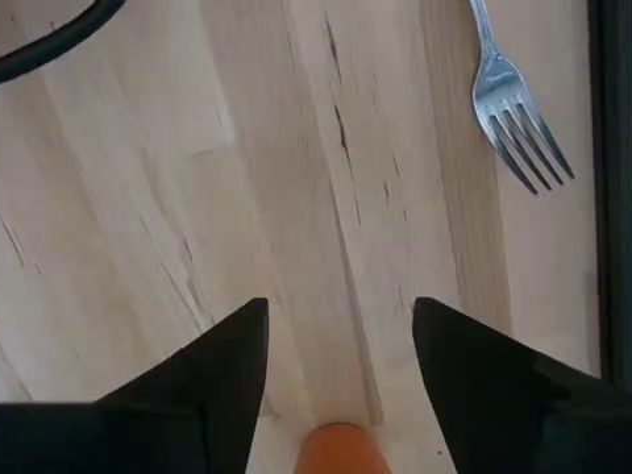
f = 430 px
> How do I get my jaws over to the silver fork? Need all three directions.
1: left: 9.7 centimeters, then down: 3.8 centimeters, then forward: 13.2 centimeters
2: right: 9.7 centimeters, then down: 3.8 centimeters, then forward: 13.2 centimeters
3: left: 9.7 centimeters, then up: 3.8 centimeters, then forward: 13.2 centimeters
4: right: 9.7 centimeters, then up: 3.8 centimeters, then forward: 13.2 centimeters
4: right: 9.7 centimeters, then up: 3.8 centimeters, then forward: 13.2 centimeters
